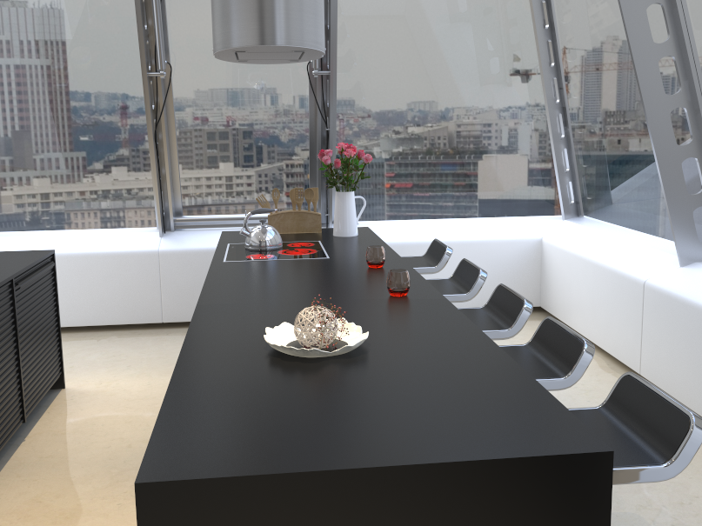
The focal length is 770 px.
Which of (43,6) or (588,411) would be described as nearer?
(588,411)

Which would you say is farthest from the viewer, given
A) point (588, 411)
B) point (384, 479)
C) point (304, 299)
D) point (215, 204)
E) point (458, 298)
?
point (215, 204)

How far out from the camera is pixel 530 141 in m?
6.46

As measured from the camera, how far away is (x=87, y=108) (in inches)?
233

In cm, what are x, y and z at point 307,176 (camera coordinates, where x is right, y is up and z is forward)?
(-36, 71, 638)

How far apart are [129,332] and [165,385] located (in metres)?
1.38

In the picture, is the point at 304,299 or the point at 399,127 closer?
the point at 304,299

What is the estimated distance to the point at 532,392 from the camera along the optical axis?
2.03 meters

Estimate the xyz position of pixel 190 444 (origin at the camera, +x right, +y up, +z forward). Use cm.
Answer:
(-36, -41, 173)

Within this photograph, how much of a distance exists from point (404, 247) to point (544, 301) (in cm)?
123

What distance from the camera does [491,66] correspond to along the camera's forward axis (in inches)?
242

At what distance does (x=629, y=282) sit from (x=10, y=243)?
14.8 feet

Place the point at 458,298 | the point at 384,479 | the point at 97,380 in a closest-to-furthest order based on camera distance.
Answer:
the point at 384,479 → the point at 458,298 → the point at 97,380

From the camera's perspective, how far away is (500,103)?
20.6 feet

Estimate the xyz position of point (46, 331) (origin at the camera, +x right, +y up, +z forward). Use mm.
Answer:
(-1730, -390, 4394)

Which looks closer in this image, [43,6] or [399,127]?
[43,6]

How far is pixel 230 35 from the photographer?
12.4ft

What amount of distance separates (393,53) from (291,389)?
14.5ft

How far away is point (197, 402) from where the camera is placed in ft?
6.57

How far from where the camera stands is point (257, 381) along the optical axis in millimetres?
2156

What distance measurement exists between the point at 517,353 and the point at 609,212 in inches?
147

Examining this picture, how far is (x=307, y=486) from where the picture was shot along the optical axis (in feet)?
5.24

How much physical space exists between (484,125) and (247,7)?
313 cm
